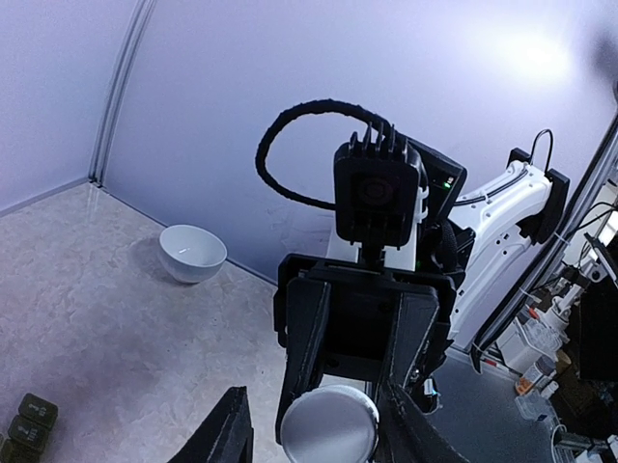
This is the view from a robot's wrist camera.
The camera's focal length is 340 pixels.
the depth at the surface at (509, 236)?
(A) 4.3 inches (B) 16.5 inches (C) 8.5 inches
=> B
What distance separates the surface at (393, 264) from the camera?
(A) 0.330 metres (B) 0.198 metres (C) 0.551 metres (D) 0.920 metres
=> B
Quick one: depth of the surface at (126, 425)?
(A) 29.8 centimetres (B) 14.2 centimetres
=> A
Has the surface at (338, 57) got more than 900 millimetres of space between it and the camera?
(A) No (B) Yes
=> A
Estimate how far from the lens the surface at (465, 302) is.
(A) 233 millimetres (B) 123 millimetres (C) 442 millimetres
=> C
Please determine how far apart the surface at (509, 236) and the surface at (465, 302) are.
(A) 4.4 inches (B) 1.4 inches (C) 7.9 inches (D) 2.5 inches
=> A
